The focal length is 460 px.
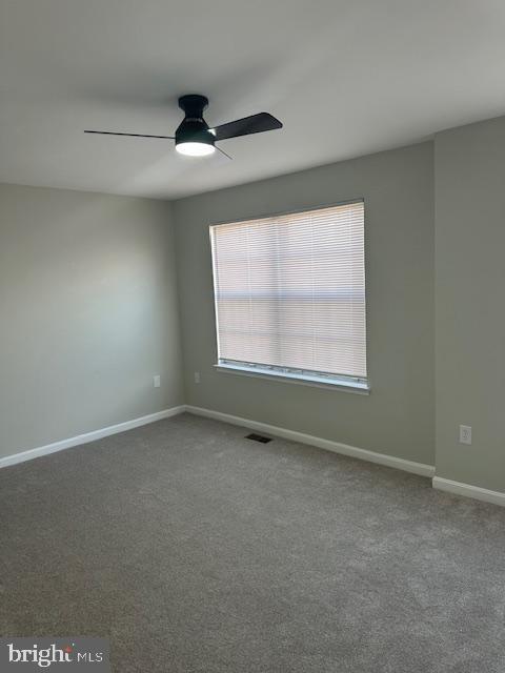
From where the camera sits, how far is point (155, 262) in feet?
16.0

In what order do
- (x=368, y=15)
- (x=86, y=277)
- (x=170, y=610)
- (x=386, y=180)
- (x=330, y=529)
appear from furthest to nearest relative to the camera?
(x=86, y=277) → (x=386, y=180) → (x=330, y=529) → (x=170, y=610) → (x=368, y=15)

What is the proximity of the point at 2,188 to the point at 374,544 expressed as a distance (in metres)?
3.78

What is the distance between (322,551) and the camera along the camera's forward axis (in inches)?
98.4

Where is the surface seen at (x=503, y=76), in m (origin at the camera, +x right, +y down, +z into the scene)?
(1.14, -1.18, 2.08)

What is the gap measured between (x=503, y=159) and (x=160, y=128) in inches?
78.2

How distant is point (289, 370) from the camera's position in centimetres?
421

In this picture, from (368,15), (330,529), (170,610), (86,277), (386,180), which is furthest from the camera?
(86,277)

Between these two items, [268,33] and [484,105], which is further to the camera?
[484,105]

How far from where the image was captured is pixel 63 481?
11.6 feet

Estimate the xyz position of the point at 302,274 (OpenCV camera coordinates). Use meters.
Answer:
(0.43, -0.53, 3.93)

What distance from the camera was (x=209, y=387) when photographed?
495 centimetres

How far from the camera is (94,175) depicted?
3.62m

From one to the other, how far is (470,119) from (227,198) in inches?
91.5

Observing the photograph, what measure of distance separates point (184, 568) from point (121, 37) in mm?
2408

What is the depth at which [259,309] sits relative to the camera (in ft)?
14.3

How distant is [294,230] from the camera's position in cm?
394

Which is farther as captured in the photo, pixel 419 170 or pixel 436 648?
pixel 419 170

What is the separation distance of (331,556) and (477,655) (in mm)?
806

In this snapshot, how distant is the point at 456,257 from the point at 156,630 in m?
2.62

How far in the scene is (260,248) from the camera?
4.24m

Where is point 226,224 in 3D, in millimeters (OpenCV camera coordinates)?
(-253, -1098, 4504)
